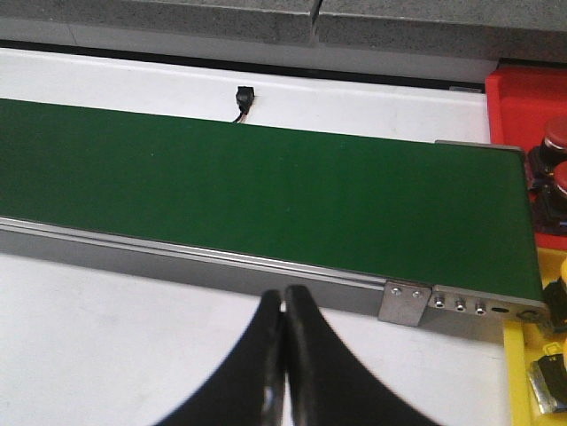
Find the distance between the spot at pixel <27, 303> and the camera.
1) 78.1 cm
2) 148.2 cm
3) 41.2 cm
3) 41.2 cm
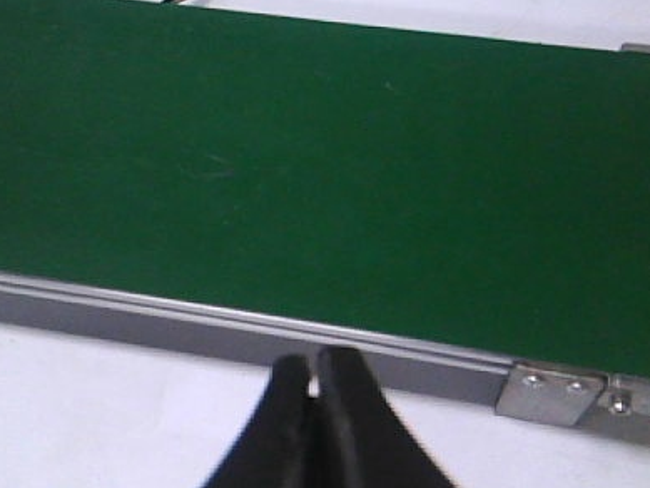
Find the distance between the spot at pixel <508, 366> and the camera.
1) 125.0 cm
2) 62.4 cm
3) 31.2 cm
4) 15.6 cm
3) 31.2 cm
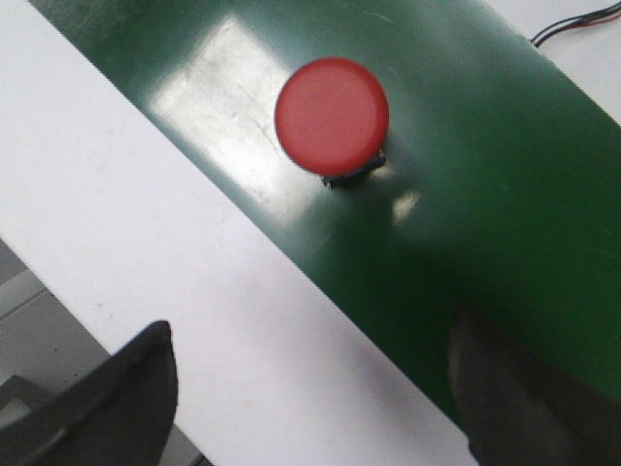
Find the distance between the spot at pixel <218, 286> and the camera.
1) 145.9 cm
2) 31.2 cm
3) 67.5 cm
2) 31.2 cm
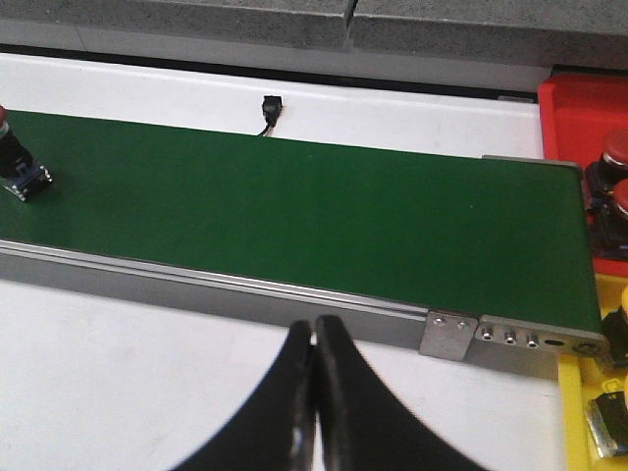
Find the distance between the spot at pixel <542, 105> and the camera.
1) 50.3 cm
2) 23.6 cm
1) 50.3 cm
